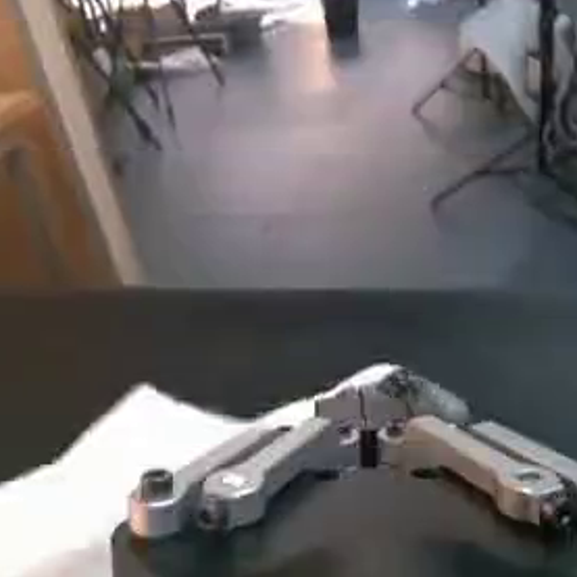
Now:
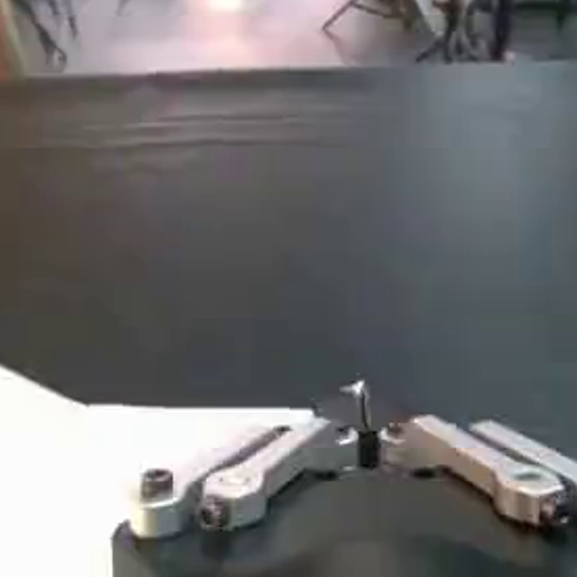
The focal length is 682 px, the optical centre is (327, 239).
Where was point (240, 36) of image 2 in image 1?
[331, 121]
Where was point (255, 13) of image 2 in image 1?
[346, 96]
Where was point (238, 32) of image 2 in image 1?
[329, 116]
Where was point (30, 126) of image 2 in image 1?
[38, 382]
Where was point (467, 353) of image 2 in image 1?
out of view
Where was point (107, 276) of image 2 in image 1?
out of view
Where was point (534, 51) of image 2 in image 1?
out of view
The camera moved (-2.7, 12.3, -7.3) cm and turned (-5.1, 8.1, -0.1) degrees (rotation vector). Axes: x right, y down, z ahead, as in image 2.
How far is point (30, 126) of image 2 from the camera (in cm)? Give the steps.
Same point in image 1: (38, 382)
Lens distortion: small
With the camera's turn undone = (38, 382) rotated by (5.1, -8.1, 0.1) degrees = (-78, 327)
Disparity in y = 327 − 126 = 201 px
Pixels from centre = 327 − 239 = 88 px
Depth = (focal length × move down − pixels from centre × move ahead) / disparity = (682 × 12.3 − 88 × (-7.3)) / 201 = (8388.6 − (-642.4)) / 201 = 9031 / 201 = 44.9 cm
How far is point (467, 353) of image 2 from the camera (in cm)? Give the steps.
Same point in image 1: out of view, so can't triangulate
Depth ≈ 24.8 cm
